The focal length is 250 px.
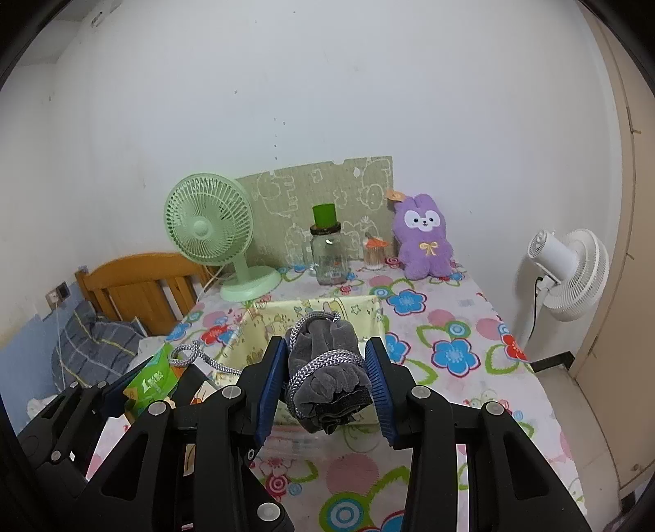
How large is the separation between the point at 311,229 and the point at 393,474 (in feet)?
1.619

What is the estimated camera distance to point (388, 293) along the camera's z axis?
53.6 cm

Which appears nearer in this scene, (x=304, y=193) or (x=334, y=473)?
(x=334, y=473)

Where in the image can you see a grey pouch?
(328, 368)

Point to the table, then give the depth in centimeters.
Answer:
[463,327], 39.5 centimeters

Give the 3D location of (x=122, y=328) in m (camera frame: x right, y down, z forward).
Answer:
(-0.862, 0.204, 0.800)

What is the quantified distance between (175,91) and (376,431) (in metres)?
0.958

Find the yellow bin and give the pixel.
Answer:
[371,311]

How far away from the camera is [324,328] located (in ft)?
0.414

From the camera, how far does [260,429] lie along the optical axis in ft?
0.222

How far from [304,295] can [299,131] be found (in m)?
0.423

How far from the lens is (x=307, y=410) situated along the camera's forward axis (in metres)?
0.097

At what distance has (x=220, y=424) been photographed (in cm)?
6.0

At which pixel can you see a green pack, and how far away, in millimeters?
[154,381], 107 millimeters

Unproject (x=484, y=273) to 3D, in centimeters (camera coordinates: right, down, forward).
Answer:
(51.4, -2.4, 70.1)

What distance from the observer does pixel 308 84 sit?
506 mm

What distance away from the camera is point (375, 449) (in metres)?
0.242

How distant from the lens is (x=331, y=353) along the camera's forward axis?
0.104 metres

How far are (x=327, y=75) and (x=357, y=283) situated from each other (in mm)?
549

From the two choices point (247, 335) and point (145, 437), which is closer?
point (145, 437)
